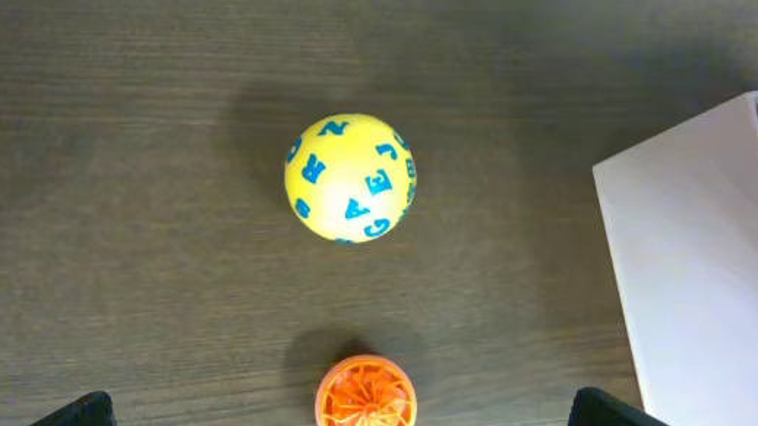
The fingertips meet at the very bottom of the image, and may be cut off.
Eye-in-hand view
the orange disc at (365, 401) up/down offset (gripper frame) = 10.0 centimeters down.
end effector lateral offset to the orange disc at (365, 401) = 0.8 centimeters to the right.
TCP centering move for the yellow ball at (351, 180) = 0.2 centimeters to the right, 0.5 centimeters up.
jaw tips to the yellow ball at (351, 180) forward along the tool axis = 13.7 centimeters.
